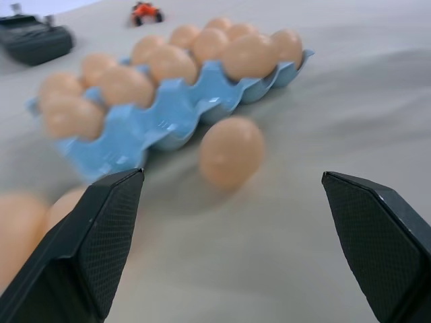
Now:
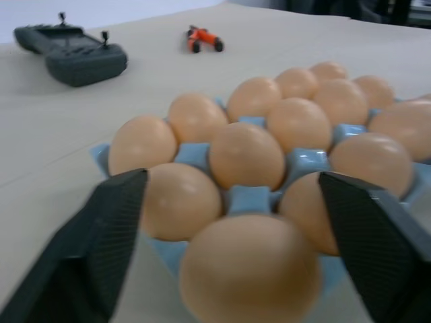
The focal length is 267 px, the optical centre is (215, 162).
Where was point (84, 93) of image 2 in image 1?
[39, 70]
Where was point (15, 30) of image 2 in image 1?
out of view
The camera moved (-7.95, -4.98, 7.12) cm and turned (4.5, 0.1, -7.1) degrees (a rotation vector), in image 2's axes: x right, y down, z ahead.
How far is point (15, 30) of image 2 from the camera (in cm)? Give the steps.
Same point in image 1: out of view, so can't triangulate
Estimated depth ≈ 38.1 cm
